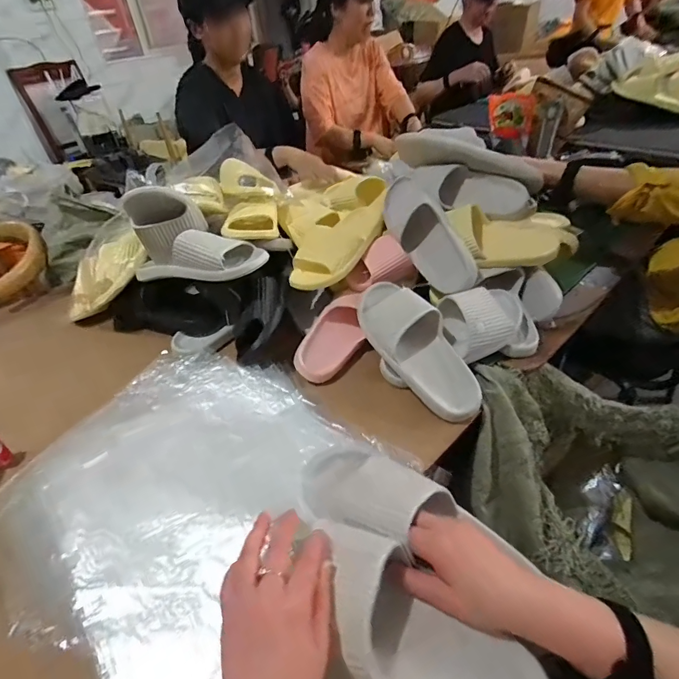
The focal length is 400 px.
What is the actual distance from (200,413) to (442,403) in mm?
358

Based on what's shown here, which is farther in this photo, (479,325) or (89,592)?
(479,325)

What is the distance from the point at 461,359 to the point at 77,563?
21.73 inches

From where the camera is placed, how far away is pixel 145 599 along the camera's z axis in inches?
16.37

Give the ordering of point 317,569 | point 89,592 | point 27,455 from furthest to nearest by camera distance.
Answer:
point 27,455, point 89,592, point 317,569

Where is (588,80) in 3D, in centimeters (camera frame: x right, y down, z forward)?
(103.0, -106.9, 166.9)

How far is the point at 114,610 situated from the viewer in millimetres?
407

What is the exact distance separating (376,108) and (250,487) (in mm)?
1691

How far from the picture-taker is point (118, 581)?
1.403 ft

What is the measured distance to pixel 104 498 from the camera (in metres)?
0.504

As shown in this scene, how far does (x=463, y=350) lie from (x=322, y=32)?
1.527 m

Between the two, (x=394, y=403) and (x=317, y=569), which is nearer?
(x=317, y=569)

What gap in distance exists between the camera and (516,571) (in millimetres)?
363

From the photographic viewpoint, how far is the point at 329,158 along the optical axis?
168.1 cm

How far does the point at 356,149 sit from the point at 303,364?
1.235 metres

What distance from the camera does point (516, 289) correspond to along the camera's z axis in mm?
760

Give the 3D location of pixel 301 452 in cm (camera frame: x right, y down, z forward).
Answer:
(-5.0, 14.8, 52.7)

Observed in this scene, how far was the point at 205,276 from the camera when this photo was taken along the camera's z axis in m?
0.695

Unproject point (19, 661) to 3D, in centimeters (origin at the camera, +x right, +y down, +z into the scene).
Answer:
(-38.4, 38.6, 48.4)

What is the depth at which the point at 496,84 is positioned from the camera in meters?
2.280

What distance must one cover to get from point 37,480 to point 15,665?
8.25 inches

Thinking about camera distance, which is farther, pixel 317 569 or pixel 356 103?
pixel 356 103

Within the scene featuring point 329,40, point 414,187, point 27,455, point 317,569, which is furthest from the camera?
point 329,40
